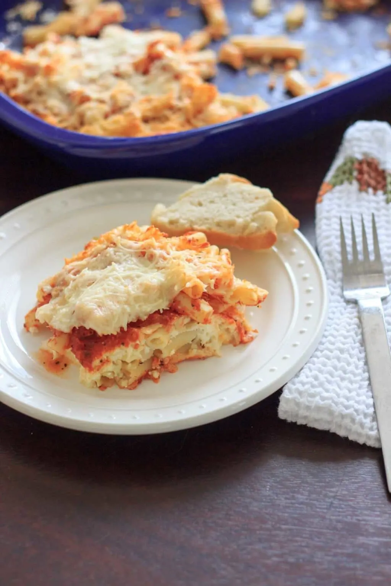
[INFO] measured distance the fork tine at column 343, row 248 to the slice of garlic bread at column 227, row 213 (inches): 2.9
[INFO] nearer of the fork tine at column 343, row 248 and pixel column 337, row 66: fork tine at column 343, row 248
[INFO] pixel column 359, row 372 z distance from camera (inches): 23.2
